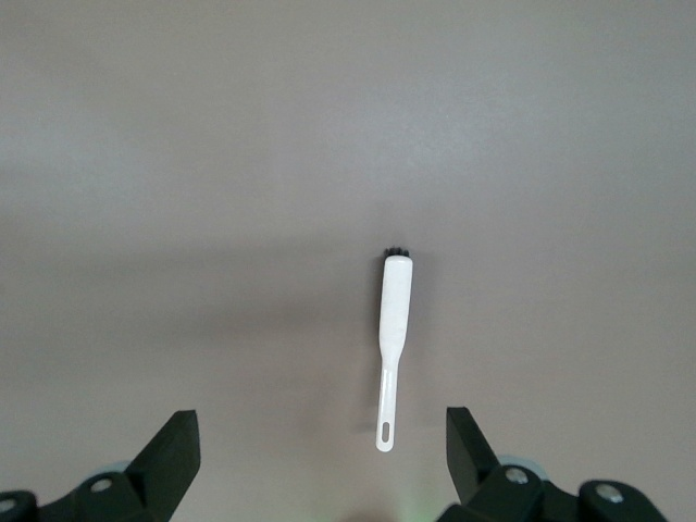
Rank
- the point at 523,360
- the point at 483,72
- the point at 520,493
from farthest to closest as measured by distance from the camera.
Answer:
the point at 523,360 > the point at 483,72 > the point at 520,493

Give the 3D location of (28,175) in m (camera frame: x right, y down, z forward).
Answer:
(-0.471, -0.127, 0.609)

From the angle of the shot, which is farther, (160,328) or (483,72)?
(160,328)

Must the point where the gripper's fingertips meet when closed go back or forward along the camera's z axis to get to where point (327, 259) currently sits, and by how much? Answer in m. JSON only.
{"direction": "forward", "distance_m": 0.460}

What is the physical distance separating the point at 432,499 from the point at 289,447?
25.7 cm

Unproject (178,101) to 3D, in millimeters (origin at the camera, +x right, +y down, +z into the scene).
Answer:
(-240, -225, 583)

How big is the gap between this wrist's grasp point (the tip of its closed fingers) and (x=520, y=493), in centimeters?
8.3

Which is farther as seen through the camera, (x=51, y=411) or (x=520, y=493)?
(x=51, y=411)

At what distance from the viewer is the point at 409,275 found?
586mm

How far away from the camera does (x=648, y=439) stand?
0.670 m

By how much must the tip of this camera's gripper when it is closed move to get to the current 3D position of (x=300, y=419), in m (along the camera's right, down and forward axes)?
(-0.070, 0.194, 0.515)

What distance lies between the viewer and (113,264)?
2.081ft

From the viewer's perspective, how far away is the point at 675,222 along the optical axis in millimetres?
599

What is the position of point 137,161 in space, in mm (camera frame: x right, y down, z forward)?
(-307, -146, 602)

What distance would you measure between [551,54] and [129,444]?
0.874 m

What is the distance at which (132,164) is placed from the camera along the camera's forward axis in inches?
23.72

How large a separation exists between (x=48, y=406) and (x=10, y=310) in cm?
16.8

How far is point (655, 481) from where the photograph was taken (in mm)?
685

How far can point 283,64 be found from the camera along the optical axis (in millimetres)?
570

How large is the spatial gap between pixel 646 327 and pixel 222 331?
648 mm

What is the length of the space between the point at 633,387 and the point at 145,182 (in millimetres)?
806

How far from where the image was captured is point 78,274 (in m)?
0.639

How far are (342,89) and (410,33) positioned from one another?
11.6cm

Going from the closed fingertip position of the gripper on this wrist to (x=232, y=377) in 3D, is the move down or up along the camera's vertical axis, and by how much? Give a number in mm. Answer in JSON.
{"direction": "down", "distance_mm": 123}

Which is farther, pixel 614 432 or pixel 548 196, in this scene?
pixel 614 432

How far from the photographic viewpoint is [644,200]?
59.4cm

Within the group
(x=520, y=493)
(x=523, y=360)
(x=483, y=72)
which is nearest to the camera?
(x=520, y=493)
